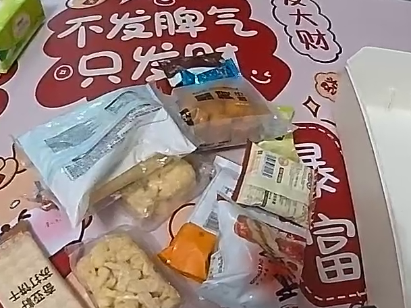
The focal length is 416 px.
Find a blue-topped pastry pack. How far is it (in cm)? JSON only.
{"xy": [215, 106], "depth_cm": 39.7}
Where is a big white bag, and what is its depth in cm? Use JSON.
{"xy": [100, 146], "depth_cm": 35.0}
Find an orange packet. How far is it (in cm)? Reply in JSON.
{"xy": [187, 254], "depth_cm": 35.4}
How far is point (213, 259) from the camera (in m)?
0.34
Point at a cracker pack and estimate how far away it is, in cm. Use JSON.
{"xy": [36, 295], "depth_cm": 33.9}
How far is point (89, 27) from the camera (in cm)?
57.5
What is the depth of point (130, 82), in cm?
50.1
